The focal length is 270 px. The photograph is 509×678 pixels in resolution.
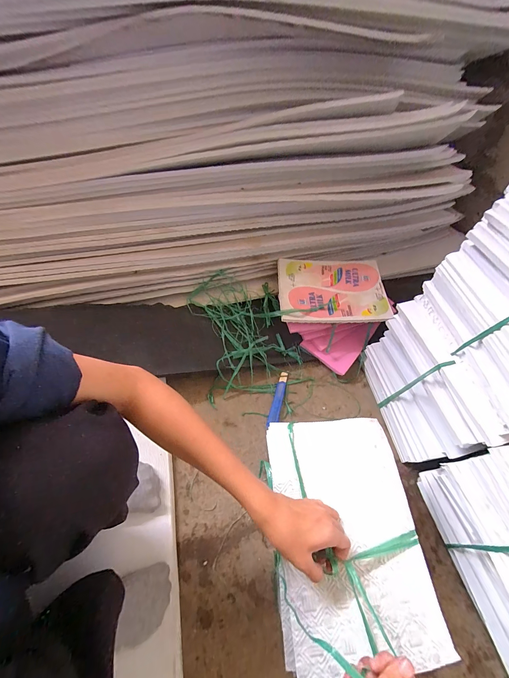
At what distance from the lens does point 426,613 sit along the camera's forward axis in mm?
319

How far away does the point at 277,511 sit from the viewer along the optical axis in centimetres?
29.5

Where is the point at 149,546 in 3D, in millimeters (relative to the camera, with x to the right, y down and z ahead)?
(-188, 372, 478)

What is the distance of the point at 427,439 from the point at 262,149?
2.373ft

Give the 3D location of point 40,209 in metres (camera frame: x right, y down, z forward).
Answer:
(-0.533, -0.322, 0.664)

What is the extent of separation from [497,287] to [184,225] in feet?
2.133

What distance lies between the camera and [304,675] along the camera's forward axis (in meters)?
0.291

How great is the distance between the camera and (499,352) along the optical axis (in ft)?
1.282

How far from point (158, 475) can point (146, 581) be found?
0.510 ft

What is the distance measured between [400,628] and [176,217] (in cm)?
81.7

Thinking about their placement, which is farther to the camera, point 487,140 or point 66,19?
point 487,140

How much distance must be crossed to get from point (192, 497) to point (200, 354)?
11.74 inches

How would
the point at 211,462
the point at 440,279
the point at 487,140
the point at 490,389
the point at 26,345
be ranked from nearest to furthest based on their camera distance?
the point at 26,345 → the point at 211,462 → the point at 490,389 → the point at 440,279 → the point at 487,140

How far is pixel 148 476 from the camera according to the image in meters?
0.514

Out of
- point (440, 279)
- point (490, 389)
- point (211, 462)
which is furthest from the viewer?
point (440, 279)

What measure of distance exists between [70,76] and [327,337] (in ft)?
2.663

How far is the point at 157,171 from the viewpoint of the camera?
628 mm

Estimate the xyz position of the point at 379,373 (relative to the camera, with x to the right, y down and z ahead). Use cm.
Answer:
(31.0, 8.7, 66.3)

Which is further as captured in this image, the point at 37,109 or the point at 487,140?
the point at 487,140

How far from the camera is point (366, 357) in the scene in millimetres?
691

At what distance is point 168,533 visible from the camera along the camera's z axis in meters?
0.495

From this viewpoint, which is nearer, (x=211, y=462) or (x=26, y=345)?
(x=26, y=345)

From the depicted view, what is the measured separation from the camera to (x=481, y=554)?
17.73 inches
